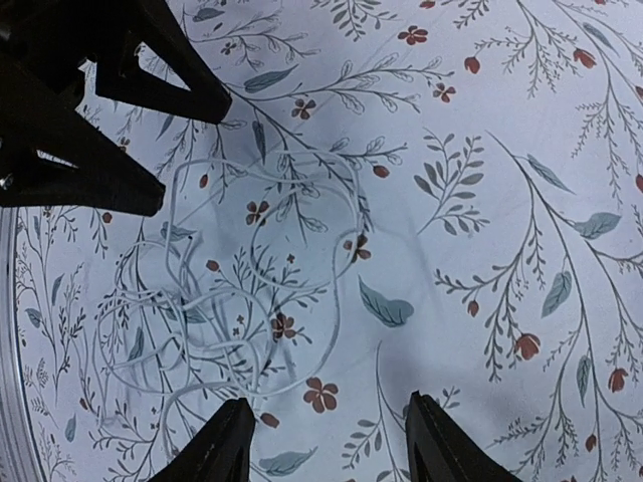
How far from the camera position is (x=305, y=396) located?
14.5 cm

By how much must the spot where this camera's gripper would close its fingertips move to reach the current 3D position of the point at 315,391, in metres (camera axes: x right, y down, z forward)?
(-0.005, 0.016, 0.051)

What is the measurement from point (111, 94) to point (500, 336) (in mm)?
215

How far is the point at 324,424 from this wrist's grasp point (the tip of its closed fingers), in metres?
0.056

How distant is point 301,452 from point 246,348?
0.057 metres

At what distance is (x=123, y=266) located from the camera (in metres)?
0.190

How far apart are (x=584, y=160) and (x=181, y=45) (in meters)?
0.190

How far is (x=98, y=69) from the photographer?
12.7cm

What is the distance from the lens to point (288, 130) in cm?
17.7

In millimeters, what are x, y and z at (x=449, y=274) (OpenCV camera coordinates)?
(54, 15, 140)

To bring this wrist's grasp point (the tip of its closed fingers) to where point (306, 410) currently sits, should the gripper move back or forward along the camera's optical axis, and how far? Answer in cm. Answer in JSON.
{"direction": "forward", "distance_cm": 5.0}

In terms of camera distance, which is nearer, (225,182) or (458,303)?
(458,303)

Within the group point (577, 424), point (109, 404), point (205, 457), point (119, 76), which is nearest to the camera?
point (205, 457)

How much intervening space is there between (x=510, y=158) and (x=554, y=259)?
51mm

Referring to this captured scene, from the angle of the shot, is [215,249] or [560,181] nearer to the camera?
[560,181]

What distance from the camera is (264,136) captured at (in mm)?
180

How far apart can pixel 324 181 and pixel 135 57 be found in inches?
4.46

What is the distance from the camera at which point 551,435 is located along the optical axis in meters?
0.111

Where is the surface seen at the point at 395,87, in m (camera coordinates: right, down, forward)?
(0.038, -0.080, 0.166)

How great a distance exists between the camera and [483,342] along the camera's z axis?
0.130 meters

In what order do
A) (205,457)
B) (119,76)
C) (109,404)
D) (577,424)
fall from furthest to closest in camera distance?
(109,404)
(119,76)
(577,424)
(205,457)

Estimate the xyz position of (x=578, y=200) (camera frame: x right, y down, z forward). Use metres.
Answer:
(0.120, -0.018, 0.129)

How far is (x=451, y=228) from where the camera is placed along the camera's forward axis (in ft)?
0.473

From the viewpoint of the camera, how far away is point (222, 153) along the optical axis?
186mm

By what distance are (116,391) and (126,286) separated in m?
0.068

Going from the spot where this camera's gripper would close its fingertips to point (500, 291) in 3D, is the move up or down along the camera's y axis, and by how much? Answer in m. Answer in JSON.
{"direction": "up", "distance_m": 0.030}

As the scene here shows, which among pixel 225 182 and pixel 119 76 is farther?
pixel 225 182
